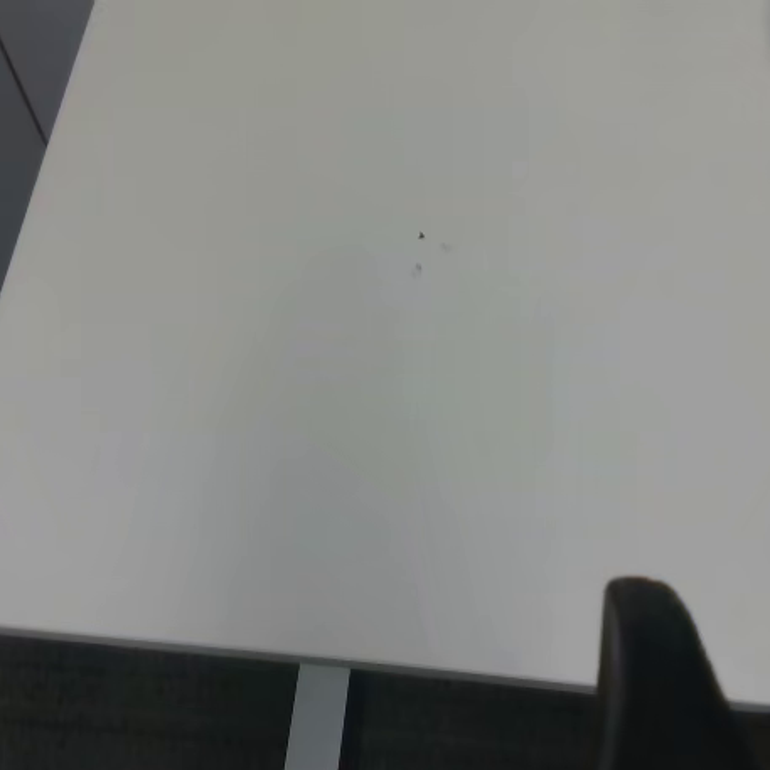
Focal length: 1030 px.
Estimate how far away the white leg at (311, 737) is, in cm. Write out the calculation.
True span ≈ 6.0 cm
Edges: (290, 734), (340, 741)
Span in the image = √((340 − 290)² + (741 − 734)²) = 50 px
Distance from the camera = focal length × true span ÷ span in the image = 1030 × 6.0 ÷ 50 = 123.6 cm
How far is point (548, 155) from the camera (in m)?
0.588
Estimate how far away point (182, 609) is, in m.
0.479
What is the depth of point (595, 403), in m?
0.520
